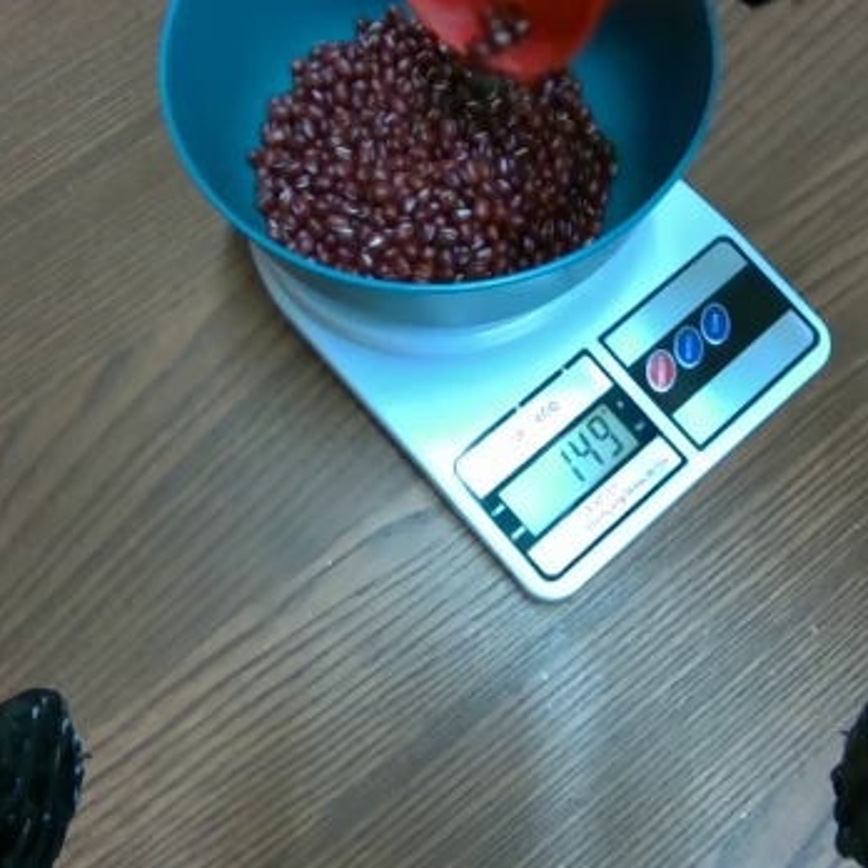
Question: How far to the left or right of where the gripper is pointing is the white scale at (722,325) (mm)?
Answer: right by 93 millimeters

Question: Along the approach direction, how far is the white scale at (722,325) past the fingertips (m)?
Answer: around 0.223 meters

